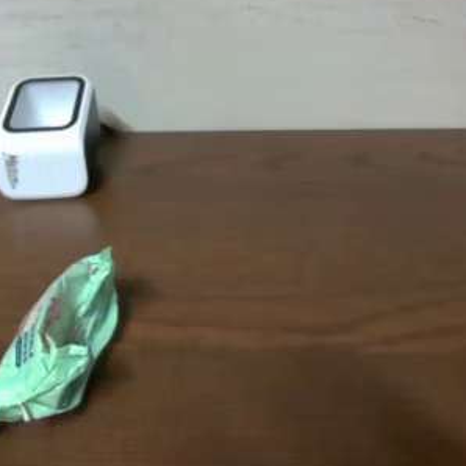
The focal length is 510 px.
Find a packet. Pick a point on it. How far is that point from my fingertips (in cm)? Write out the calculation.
Where the fingertips would meet: at (232, 392), depth: about 9.5 cm
Packet: at (69, 322), depth: about 29.0 cm
Ahead = object depth - fingertip depth = 29.0 - 9.5 = 19.5 cm
Right of the fingertips: about -9.4 cm
Down from the fingertips: about 3.2 cm
Straight-line distance = sqrt(ahead^2 + right^2 + down^2) = sqrt(19.5^2 + (-9.4)^2 + 3.2^2) = 21.9 cm
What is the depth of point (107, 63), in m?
0.579
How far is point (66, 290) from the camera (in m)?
0.300
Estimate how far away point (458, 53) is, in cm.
54.3
